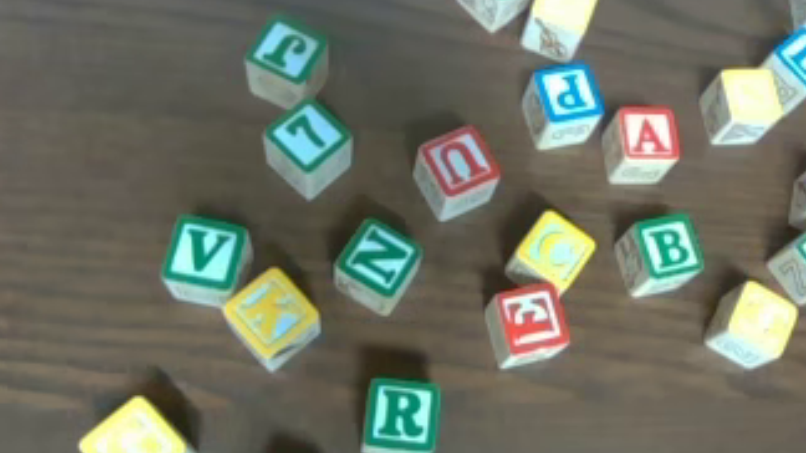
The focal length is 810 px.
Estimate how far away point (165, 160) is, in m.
0.385
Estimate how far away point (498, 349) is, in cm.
38.3
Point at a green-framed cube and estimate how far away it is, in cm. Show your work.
Pixel: (202, 265)
Endpoints: (197, 301), (216, 221)
Apparent size = √((216 - 197)² + (301 - 221)²) = 82 px
Actual size ≈ 3.5 cm
Depth = focal length × actual size / apparent size = 810 × 3.5 / 82 = 34.6 cm
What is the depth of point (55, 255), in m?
0.363
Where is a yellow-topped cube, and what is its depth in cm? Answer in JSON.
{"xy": [138, 451], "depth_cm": 31.9}
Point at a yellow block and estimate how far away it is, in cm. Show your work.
Pixel: (269, 314)
Endpoints: (242, 340), (299, 292)
Apparent size = √((299 - 242)² + (340 - 292)²) = 75 px
Actual size ≈ 3.1 cm
Depth = focal length × actual size / apparent size = 810 × 3.1 / 75 = 33.5 cm
